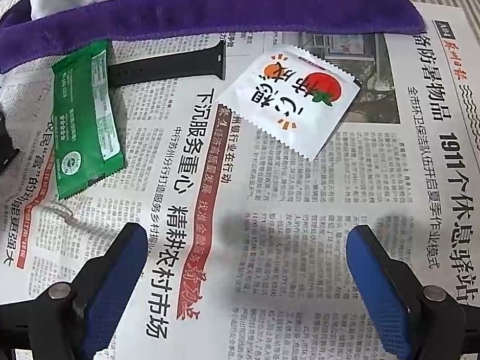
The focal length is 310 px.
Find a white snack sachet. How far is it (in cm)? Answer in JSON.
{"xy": [295, 96], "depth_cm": 17.5}
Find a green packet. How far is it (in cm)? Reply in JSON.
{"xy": [86, 138], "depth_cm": 19.2}
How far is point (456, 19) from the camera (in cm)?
19.5
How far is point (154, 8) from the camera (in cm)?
20.4
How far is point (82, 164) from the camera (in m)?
0.18
